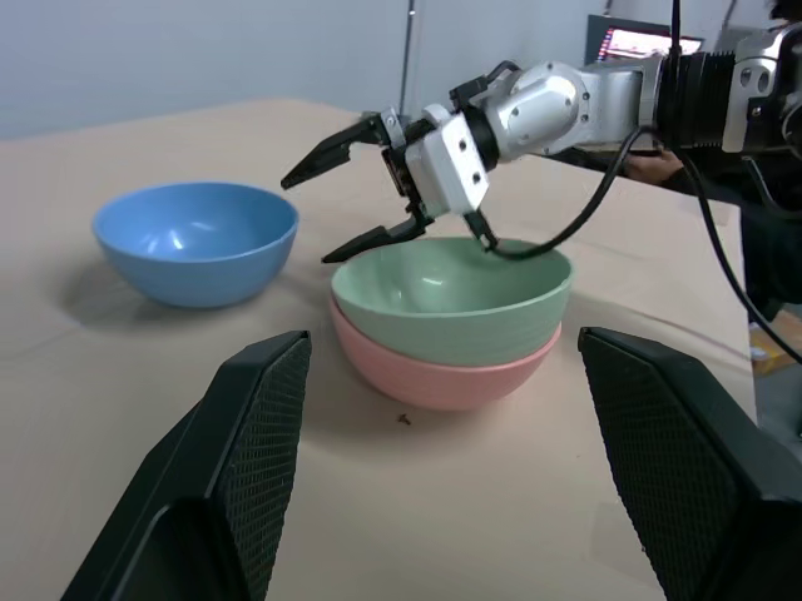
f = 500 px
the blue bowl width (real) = 12.2 cm
